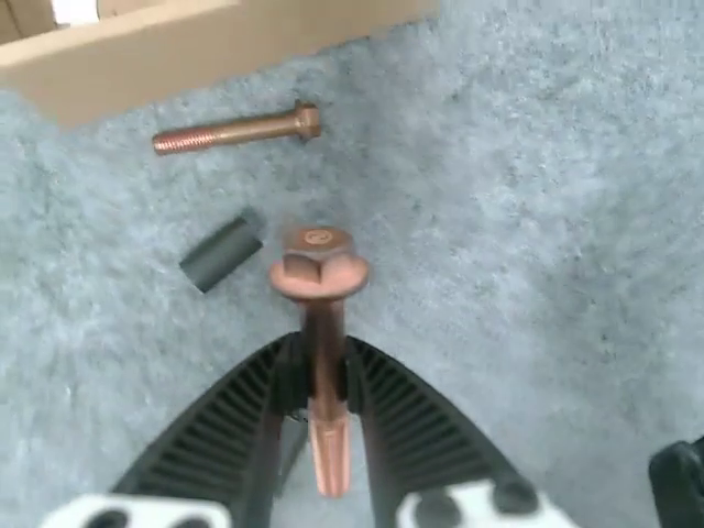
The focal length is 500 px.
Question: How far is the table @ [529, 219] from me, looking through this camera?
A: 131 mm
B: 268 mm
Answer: B

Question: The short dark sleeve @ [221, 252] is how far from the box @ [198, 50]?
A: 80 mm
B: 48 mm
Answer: A

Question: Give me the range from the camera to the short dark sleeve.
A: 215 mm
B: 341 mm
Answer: A

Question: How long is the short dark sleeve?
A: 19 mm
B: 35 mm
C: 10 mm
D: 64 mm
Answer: B

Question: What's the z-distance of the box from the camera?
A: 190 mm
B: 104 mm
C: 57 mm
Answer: A

